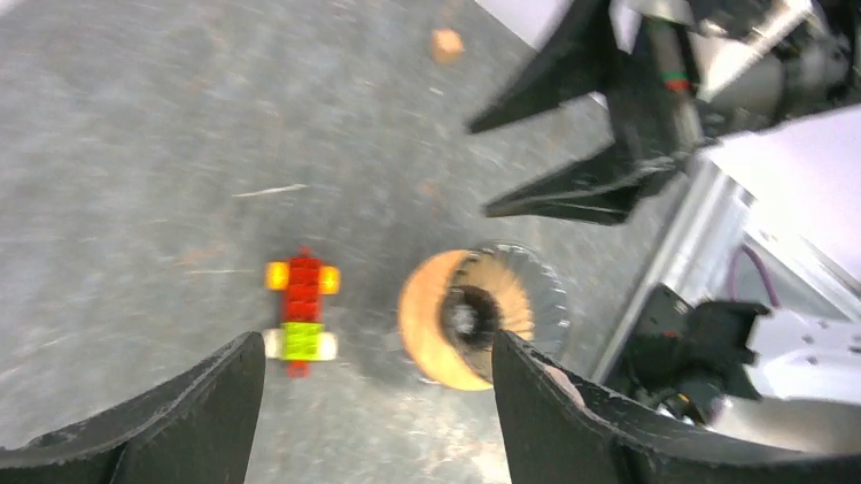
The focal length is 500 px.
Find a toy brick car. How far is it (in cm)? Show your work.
Location: (301, 276)
Opposite edges: (299, 376), (303, 248)
Size in the image = √((303 - 299)² + (376 - 248)²) = 128 px
True size ≈ 12.0 cm
Depth = focal length · true size / size in the image = 500 · 12.0 / 128 = 46.9 cm
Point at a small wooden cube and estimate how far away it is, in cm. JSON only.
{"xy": [447, 40], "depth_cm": 57.3}
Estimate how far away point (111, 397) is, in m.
0.427
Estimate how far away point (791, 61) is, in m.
0.196
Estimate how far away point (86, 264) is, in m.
0.446
